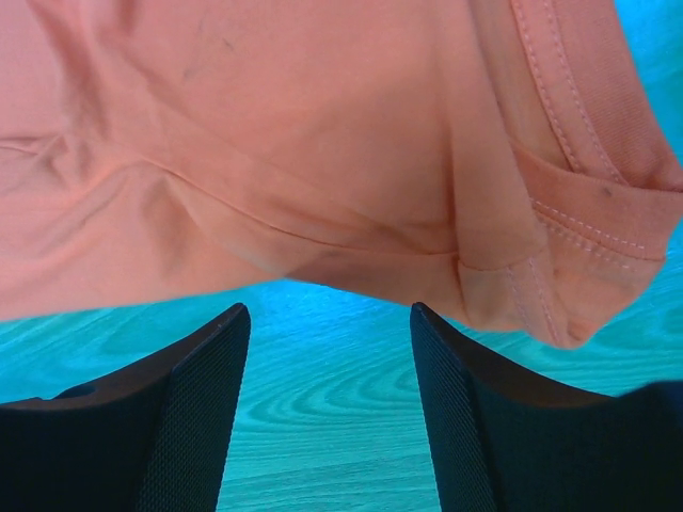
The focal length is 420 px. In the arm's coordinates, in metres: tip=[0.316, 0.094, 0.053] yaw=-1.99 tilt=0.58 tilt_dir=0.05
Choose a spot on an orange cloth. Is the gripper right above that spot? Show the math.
Orange cloth: at (463, 157)
Where the gripper would land: (352, 277)
Offset right in the picture ≈ 0.043 m
Offset up in the picture ≈ 0.052 m
Picture right, in the arm's axes = (cos(yaw), sin(yaw)) = (cos(-1.99), sin(-1.99)) = (-0.407, -0.913)
Picture up, in the arm's axes = (-sin(yaw), cos(yaw)) = (0.913, -0.407)
Move = offset right * picture right + offset up * picture up = 0.043 * (-0.407, -0.913) + 0.052 * (0.913, -0.407) = (0.030, -0.060) m
Target = tip + move = (0.316, 0.094) + (0.030, -0.060) = (0.346, 0.034) m
Distance to move = sqrt(0.030^2 + (-0.060)^2) = 0.067 m
Lined up (within 0.02 m)? 0.067 >= 0.02, so no
